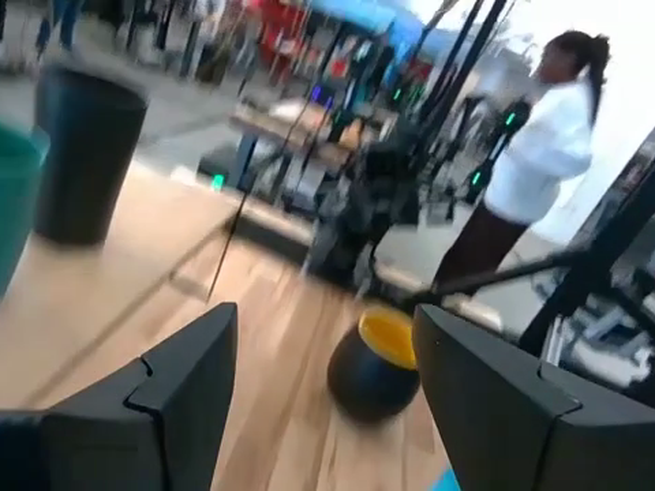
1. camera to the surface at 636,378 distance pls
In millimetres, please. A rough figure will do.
873 mm
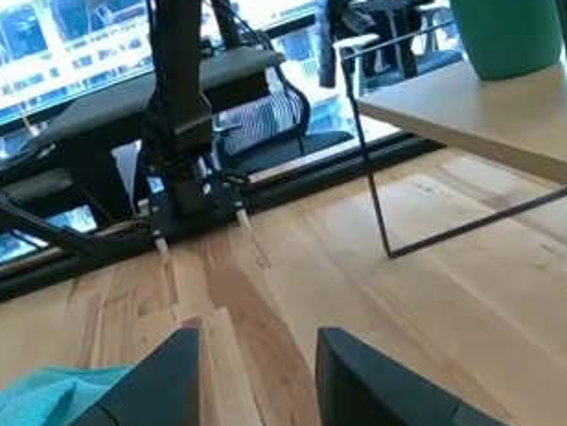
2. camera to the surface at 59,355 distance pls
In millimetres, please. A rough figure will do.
556 mm
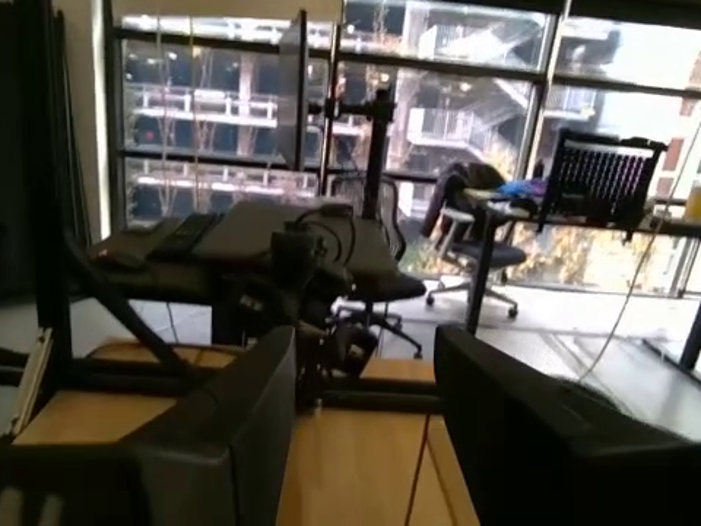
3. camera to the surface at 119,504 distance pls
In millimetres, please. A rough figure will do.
34 mm
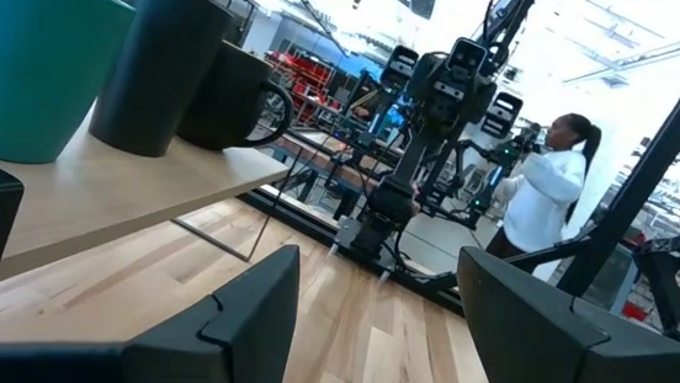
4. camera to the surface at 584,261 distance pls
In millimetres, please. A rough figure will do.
683 mm
